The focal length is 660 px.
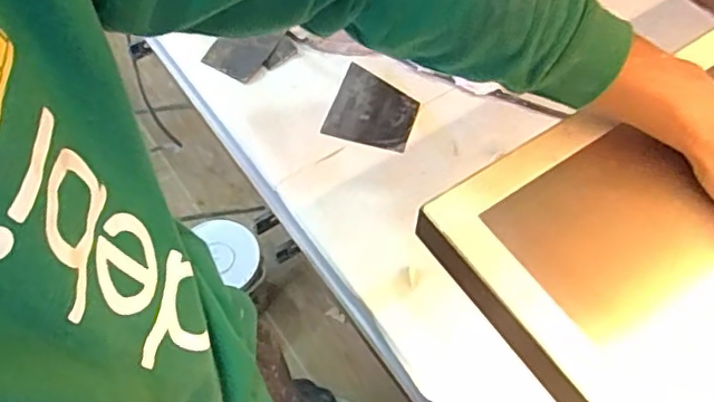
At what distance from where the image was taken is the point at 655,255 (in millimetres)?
410

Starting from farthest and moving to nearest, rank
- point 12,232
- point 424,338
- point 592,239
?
point 424,338 → point 592,239 → point 12,232

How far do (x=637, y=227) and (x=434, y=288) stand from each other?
268 millimetres

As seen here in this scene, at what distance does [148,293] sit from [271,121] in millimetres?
435

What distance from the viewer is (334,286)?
72.1cm

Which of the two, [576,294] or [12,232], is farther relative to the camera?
[576,294]

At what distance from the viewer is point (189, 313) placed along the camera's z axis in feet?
1.242

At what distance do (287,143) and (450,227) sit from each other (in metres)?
0.365

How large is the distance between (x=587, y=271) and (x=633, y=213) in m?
0.052

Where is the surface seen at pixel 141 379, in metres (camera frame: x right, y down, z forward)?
(-0.111, 0.092, 0.342)

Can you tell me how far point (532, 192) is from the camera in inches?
17.15

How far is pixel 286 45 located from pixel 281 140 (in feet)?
0.450

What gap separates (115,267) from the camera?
33.1cm

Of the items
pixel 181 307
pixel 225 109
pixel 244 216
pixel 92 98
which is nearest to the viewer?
pixel 92 98

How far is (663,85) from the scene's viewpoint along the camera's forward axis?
1.322 feet

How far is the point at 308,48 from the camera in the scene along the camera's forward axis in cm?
81.7

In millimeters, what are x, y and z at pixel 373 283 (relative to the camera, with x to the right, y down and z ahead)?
(16, 82, 663)

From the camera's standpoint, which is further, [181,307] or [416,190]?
[416,190]

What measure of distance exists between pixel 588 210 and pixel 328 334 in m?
1.102

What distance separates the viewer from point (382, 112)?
771mm

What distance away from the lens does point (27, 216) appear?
25.1 cm

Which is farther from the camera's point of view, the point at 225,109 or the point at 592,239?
the point at 225,109

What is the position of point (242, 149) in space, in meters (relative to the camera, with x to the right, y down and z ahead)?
(-0.130, -0.059, 0.756)
